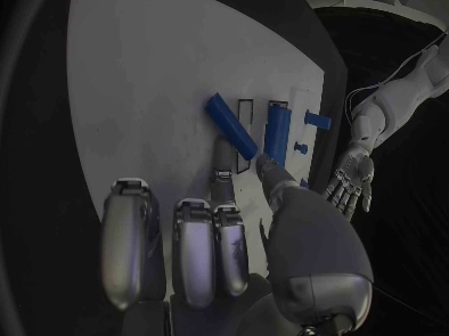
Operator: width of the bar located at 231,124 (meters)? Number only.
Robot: 0.017
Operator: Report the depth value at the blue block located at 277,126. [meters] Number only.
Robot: 0.156
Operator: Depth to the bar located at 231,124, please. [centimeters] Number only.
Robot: 12.1
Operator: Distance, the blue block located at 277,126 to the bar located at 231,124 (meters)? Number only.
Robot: 0.057
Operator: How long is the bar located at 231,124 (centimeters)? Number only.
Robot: 5.8
